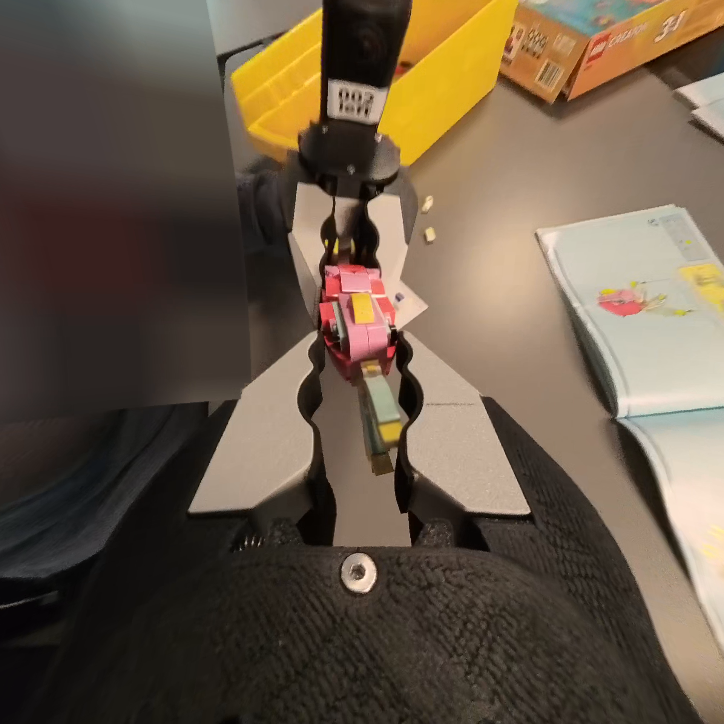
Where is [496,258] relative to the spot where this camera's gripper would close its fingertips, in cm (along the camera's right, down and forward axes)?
(13.7, -9.1, 15.5)

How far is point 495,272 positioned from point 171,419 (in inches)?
14.57

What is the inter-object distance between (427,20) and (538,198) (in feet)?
1.051

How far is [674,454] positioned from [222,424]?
27.5 centimetres

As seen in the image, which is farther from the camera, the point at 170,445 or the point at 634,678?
the point at 170,445

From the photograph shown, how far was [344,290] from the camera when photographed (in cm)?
15.4

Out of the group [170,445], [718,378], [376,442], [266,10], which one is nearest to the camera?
[376,442]

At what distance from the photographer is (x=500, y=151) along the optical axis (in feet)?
1.206

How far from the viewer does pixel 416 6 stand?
1.360ft

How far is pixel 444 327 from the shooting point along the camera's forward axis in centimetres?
28.8

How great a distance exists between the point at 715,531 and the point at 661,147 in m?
0.374

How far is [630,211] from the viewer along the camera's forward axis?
0.984 feet

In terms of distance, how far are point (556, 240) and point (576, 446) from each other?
0.658ft

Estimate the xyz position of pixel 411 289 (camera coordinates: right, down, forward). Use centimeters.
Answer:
(5.1, -7.5, 31.3)

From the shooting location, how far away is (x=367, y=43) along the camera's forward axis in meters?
0.167

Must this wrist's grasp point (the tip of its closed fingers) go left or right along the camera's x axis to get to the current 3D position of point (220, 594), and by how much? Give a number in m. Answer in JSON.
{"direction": "left", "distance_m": 0.022}

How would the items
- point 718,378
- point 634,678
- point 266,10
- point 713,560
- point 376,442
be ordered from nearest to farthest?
point 634,678
point 376,442
point 713,560
point 718,378
point 266,10

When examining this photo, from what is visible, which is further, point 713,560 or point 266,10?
point 266,10

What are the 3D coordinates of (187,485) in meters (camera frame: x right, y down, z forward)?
(-0.039, 0.028, 0.068)

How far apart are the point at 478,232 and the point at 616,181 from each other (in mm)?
150

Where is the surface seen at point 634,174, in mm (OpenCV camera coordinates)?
(285, -196, 317)

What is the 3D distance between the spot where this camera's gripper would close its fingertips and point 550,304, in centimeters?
21.6

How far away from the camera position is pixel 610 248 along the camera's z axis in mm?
286

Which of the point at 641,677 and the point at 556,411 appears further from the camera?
the point at 556,411

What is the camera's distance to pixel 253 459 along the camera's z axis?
7.4cm

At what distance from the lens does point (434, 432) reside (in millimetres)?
82

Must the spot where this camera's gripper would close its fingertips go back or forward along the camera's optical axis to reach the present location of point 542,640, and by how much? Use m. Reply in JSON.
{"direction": "back", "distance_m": 0.110}
